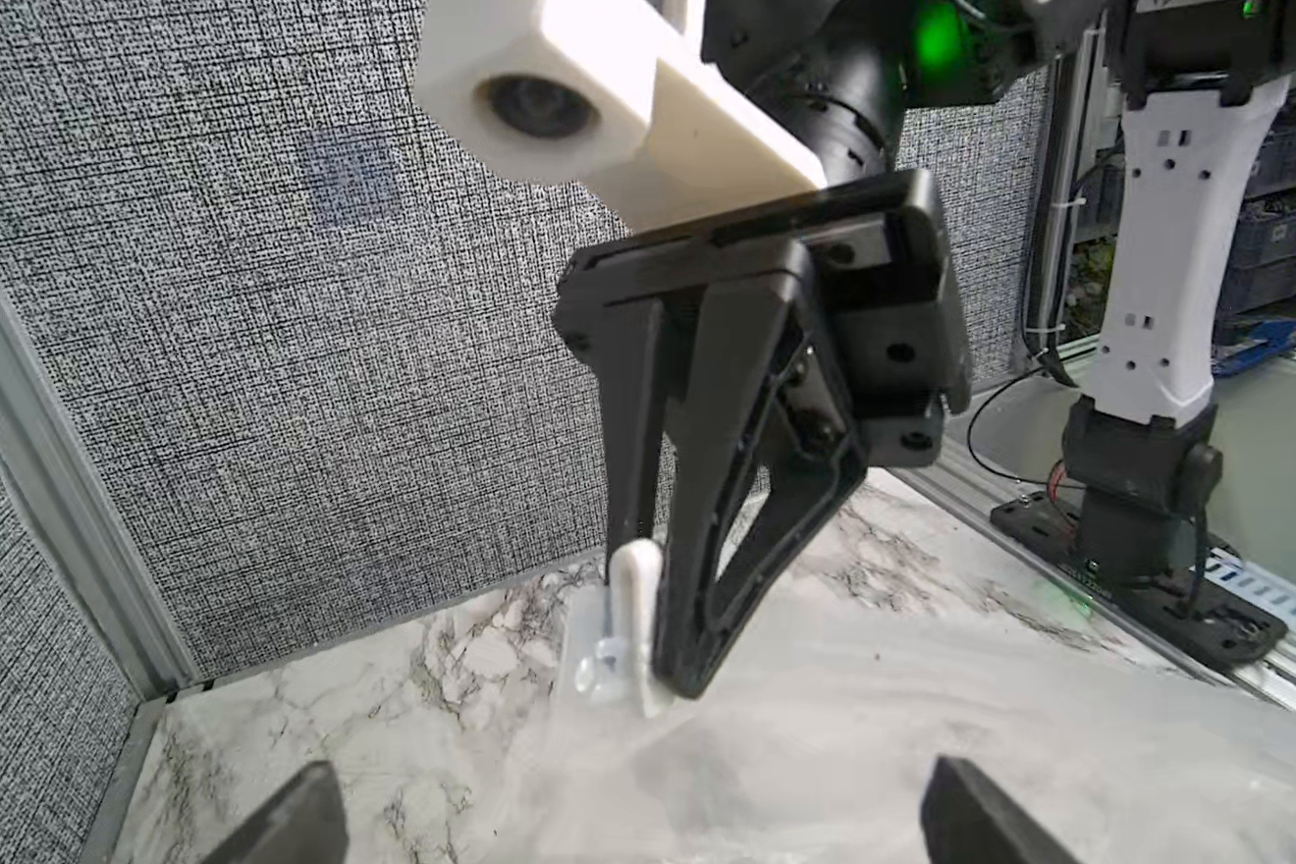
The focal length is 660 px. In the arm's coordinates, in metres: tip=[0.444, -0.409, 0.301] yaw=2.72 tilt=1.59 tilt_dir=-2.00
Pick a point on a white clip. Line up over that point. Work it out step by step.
White clip: pixel (639, 615)
Spot straight below the gripper: below the picture
Error right in the picture ≈ 0.004 m
Error up in the picture ≈ 0.036 m
Picture right, in the arm's axes = (cos(yaw), sin(yaw)) = (cos(2.72), sin(2.72)) = (-0.912, 0.409)
Picture up, in the arm's axes = (-sin(yaw), cos(yaw)) = (-0.409, -0.912)
Move = error right * picture right + error up * picture up = 0.004 * (-0.912, 0.409) + 0.036 * (-0.409, -0.912) = (-0.018, -0.031) m
Target = tip + move = (0.444, -0.409) + (-0.018, -0.031) = (0.426, -0.440) m
Length of the move = sqrt((-0.018)^2 + (-0.031)^2) = 0.036 m
Lined up to begin with (within 0.02 m)? 0.036 >= 0.02, so no
